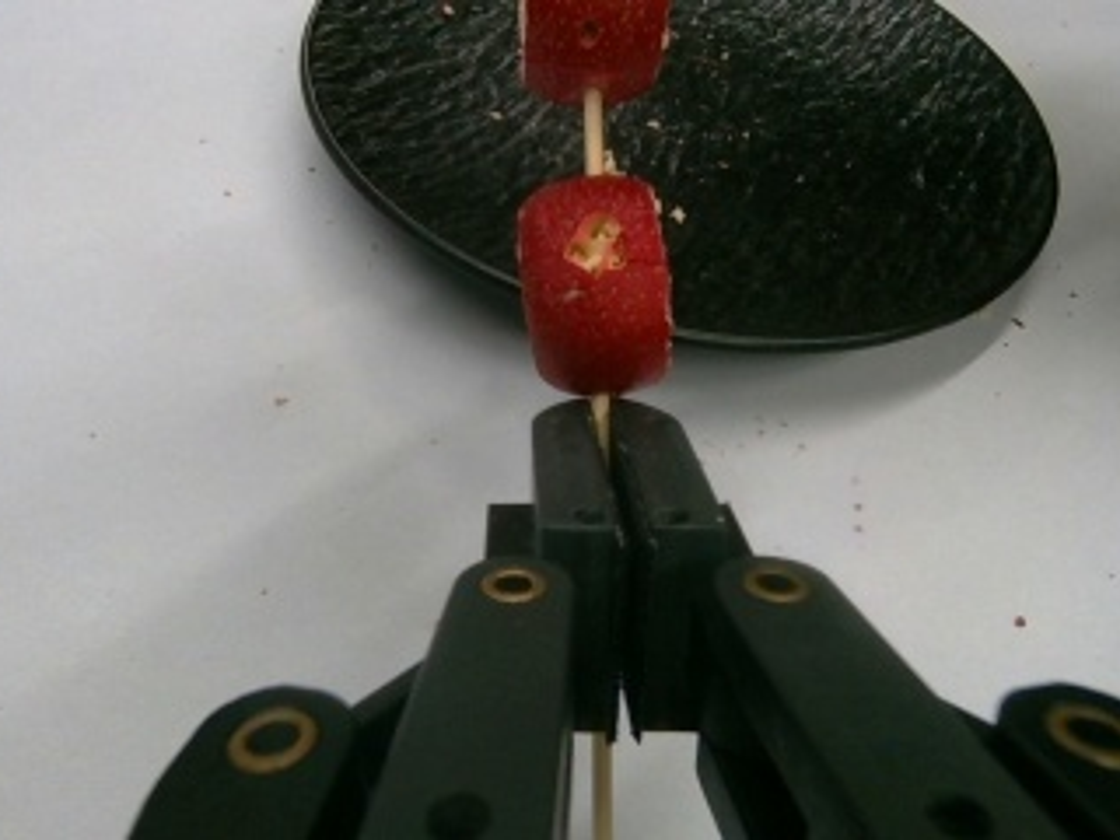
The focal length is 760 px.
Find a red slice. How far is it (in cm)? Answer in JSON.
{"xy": [589, 250], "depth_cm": 8.6}
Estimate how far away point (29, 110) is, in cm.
20.9
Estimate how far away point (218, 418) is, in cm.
15.9
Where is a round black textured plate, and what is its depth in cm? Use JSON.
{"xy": [834, 134], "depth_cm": 22.2}
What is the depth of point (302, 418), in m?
0.161
